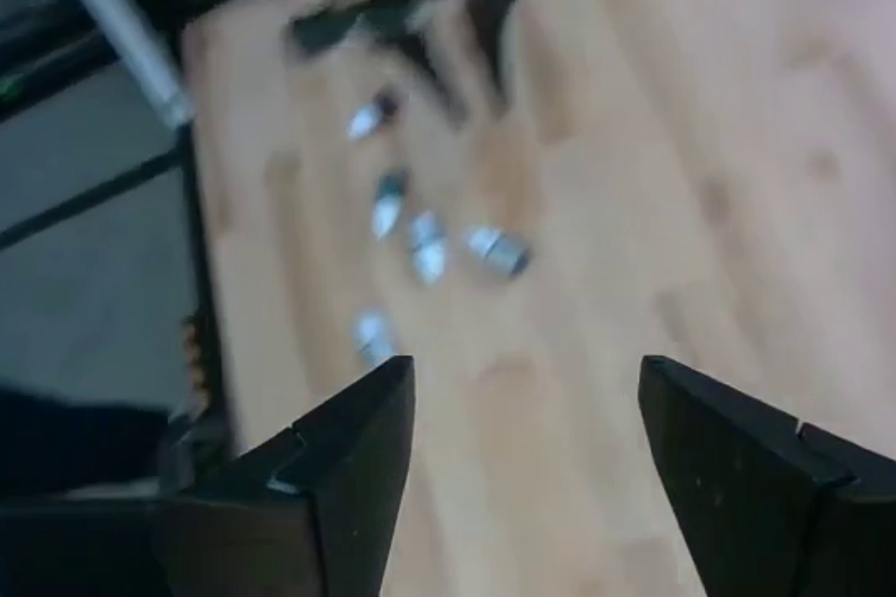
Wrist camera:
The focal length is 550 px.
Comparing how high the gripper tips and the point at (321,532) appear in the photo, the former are higher.
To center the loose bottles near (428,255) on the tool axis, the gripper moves 54 mm left and 59 mm down.
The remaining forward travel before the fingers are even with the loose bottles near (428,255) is 285 mm.
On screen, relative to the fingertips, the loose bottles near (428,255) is higher.
